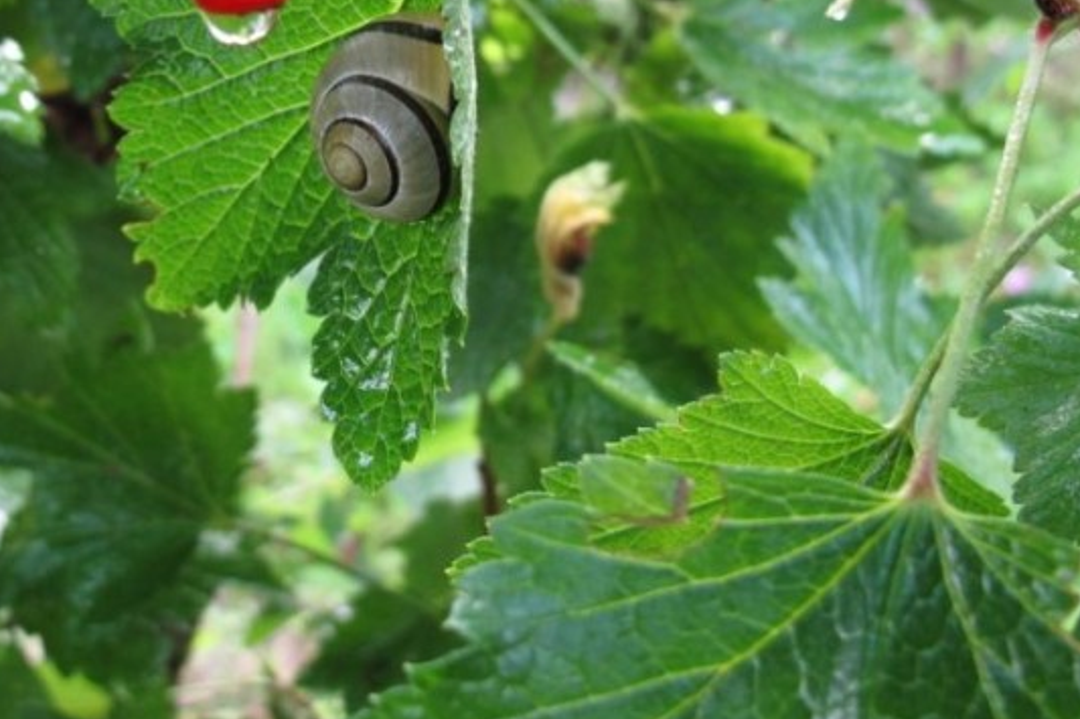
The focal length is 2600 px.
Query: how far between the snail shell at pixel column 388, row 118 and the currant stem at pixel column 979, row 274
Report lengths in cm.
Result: 4.8
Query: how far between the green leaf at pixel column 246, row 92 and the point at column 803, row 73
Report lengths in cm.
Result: 12.3
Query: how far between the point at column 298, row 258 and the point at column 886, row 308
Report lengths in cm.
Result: 10.5
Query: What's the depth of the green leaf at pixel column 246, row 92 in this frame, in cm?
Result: 22.1
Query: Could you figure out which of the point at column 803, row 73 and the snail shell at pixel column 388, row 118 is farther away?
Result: point at column 803, row 73
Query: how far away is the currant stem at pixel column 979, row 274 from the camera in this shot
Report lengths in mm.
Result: 206
